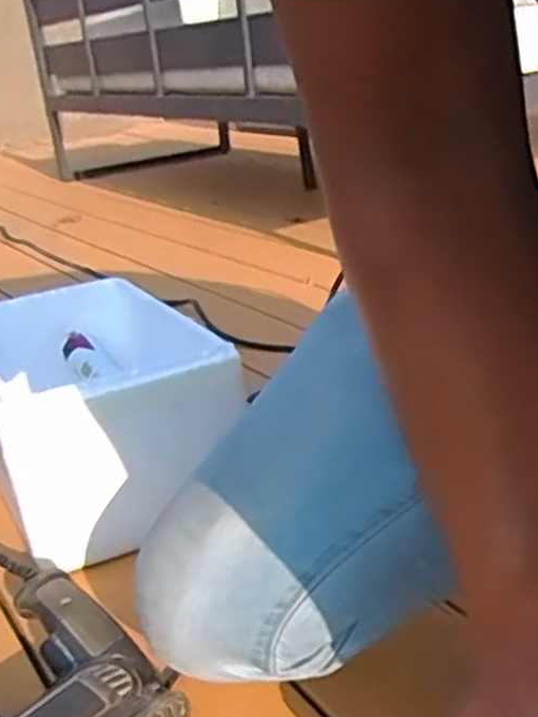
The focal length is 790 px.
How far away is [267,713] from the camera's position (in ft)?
1.67

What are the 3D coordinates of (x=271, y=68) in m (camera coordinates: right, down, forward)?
(0.004, -0.566, 1.680)

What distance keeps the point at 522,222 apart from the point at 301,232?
5.028 feet

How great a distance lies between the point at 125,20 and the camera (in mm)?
2289

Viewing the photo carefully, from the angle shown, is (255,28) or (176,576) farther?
(255,28)

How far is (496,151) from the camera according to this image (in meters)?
0.34

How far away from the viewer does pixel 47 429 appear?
64.1cm

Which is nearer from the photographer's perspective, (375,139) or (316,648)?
(375,139)

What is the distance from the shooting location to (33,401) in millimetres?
634

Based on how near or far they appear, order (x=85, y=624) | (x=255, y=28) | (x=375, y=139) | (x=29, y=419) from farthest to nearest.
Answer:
1. (x=255, y=28)
2. (x=29, y=419)
3. (x=85, y=624)
4. (x=375, y=139)

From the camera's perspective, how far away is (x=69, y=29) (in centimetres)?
267.1

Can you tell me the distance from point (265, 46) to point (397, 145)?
4.745 ft

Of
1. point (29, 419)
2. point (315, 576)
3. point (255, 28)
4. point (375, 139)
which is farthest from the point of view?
point (255, 28)

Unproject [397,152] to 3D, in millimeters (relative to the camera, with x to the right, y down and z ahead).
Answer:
(50, -78, 326)

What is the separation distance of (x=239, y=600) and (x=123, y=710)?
0.11 m

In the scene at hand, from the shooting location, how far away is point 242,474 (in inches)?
17.76

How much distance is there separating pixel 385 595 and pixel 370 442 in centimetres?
9.2

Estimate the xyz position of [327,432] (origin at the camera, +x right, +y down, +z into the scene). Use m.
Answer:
(0.032, 0.042, 0.437)

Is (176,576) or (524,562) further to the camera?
(176,576)

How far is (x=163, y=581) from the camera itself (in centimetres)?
45.4

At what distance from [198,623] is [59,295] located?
0.56 metres

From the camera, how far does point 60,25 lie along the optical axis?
2.64 m

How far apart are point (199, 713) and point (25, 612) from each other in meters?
0.16
